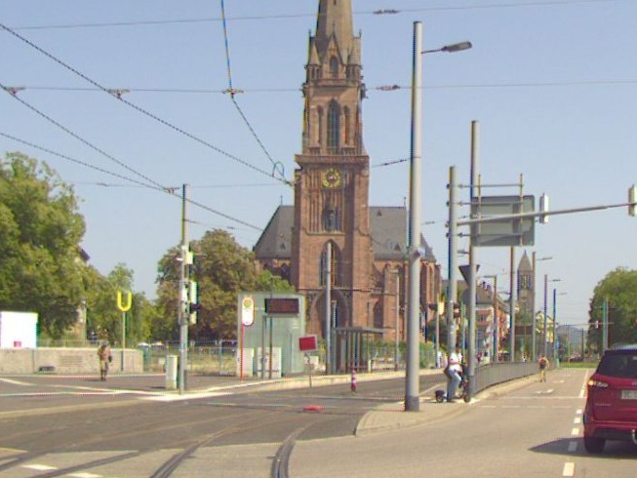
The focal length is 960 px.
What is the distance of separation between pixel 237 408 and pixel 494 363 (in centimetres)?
2400

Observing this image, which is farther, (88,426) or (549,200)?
(549,200)

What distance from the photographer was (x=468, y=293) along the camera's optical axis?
1292 inches

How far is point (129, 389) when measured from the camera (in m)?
26.7

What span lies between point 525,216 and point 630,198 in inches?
124

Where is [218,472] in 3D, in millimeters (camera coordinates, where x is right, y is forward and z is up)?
(-1097, 10457, -2477)

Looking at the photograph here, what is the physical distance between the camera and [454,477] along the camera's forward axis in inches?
397

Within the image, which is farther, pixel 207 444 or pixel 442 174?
pixel 442 174

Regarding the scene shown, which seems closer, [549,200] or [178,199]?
[549,200]

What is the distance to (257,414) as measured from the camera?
19.1 meters

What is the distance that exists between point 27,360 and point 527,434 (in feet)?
135

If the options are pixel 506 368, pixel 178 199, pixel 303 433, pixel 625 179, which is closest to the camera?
pixel 303 433

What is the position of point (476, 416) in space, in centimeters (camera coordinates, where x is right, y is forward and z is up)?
(307, 1827, -330)

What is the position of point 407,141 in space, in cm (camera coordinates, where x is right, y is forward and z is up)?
(216, 2332, 221)

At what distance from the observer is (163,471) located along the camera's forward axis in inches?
411

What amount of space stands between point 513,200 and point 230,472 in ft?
68.0

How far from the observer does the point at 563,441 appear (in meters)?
13.8

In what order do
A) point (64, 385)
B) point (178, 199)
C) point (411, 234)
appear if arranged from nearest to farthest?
point (411, 234), point (64, 385), point (178, 199)

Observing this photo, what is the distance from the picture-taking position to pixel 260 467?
10.8m

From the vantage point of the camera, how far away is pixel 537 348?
5828 centimetres

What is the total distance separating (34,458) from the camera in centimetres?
1159

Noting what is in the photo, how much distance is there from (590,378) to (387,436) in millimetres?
3282

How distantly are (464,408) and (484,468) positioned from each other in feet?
32.5
